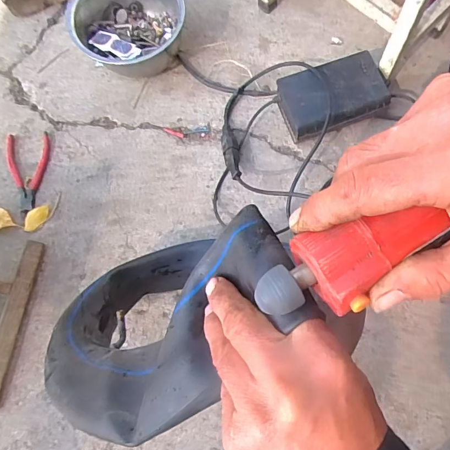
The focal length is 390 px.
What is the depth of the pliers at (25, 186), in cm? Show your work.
Edge pixels: (47, 132), (24, 223)
Physical span across the line of sight ≈ 14.7 cm
Apparent span = √((47 − 24)² + (223 − 132)²) = 94 px
Distance = focal length × physical span ÷ apparent span = 390 × 14.7 ÷ 94 = 61.0 cm
